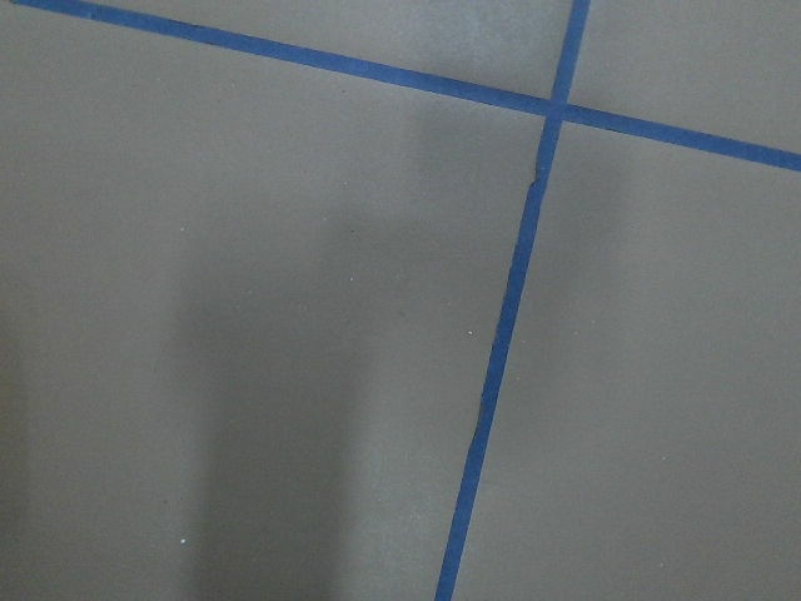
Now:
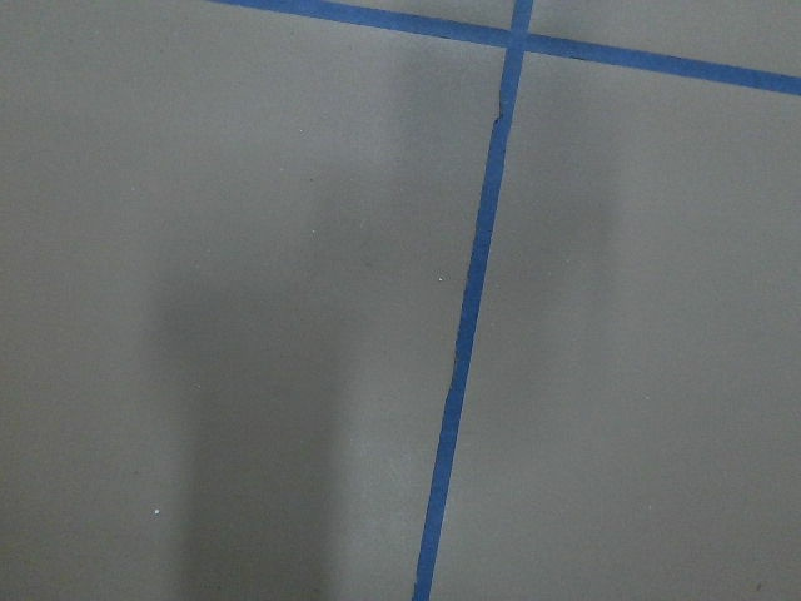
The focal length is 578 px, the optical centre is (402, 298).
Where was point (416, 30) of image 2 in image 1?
[460, 95]
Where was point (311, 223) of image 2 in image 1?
[348, 271]
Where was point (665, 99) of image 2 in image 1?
[694, 173]
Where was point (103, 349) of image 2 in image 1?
[141, 380]
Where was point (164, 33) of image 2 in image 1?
[222, 83]
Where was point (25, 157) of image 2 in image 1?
[81, 191]
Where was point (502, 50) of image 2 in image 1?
[541, 119]
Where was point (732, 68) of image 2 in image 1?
[760, 147]
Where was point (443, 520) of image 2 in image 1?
[458, 567]
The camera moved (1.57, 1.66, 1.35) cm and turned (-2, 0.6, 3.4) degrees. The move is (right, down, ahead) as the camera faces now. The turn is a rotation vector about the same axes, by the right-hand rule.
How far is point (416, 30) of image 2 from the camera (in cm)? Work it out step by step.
Match in image 1: (460, 95)
Lens distortion: small
Corrected for the turn = (460, 95) rotated by (2, -0.6, -3.4) degrees = (442, 69)
Parallax in y = 69 − 30 = 39 px
Pixels from centre = 69 − 298 = -229 px
Depth = (focal length × move down − pixels from centre × move ahead) ÷ parallax = (578 × 1.66 − (-229) × 1.35) ÷ 39 = (959.48 − (-309.15)) ÷ 39 = 1268.63 ÷ 39 = 32.5 cm
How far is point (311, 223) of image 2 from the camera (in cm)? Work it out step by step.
Match in image 1: (348, 271)
Lens distortion: small
Corrected for the turn = (348, 271) rotated by (2, -0.6, -3.4) degrees = (340, 254)
Parallax in y = 254 − 223 = 31 px
Pixels from centre = 254 − 298 = -44 px
Depth = (focal length × move down − pixels from centre × move ahead) ÷ parallax = (578 × 1.66 − (-44) × 1.35) ÷ 31 = (959.48 − (-59.4)) ÷ 31 = 1018.88 ÷ 31 = 32.9 cm
